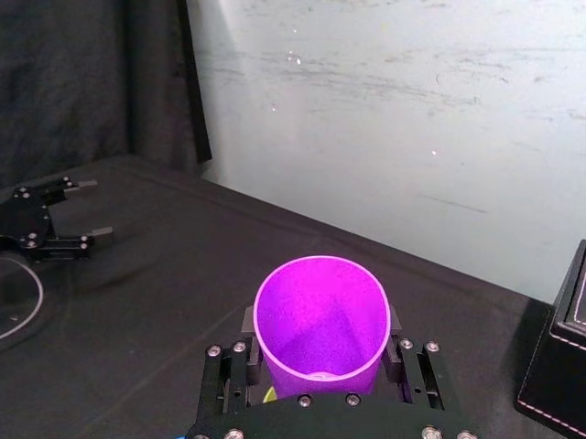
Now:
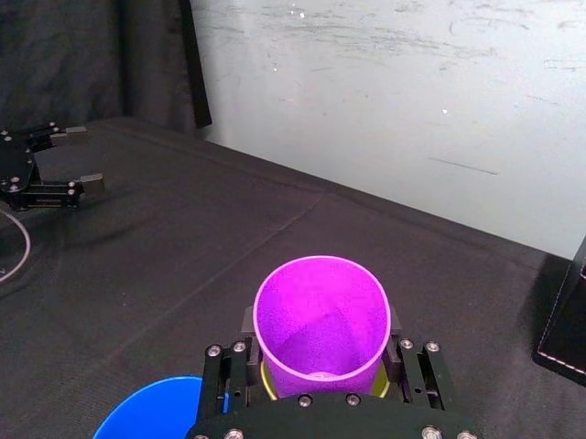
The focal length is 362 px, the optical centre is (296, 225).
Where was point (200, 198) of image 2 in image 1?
[202, 241]
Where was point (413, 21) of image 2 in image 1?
[402, 71]
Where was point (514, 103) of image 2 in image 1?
[498, 148]
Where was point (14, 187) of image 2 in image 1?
[31, 244]
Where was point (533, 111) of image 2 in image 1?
[516, 155]
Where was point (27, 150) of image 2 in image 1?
[44, 206]
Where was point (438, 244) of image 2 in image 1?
[427, 289]
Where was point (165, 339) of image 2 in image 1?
[169, 388]
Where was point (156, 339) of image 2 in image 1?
[161, 388]
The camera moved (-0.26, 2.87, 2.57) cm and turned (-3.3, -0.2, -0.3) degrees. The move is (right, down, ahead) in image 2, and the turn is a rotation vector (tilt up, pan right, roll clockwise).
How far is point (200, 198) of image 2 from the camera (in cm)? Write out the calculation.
Same point in image 1: (202, 241)
Lens distortion: small
Corrected for the turn = (202, 241) rotated by (3.3, 0.2, 0.3) degrees = (203, 220)
Parallax in y = 220 - 198 = 22 px
Pixels from centre = 220 - 225 = -5 px
Depth = (focal length * move down - pixels from centre * move ahead) / parallax = (362 * 2.87 - (-5) * 2.57) / 22 = (1038.94 - (-12.85)) / 22 = 1051.79 / 22 = 47.8 cm
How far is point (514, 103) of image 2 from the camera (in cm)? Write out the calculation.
Same point in image 1: (498, 148)
Lens distortion: small
Corrected for the turn = (498, 148) rotated by (3.3, 0.2, 0.3) degrees = (503, 127)
Parallax in y = 127 - 103 = 24 px
Pixels from centre = 127 - 225 = -98 px
Depth = (focal length * move down - pixels from centre * move ahead) / parallax = (362 * 2.87 - (-98) * 2.57) / 24 = (1038.94 - (-251.86)) / 24 = 1290.8 / 24 = 53.8 cm
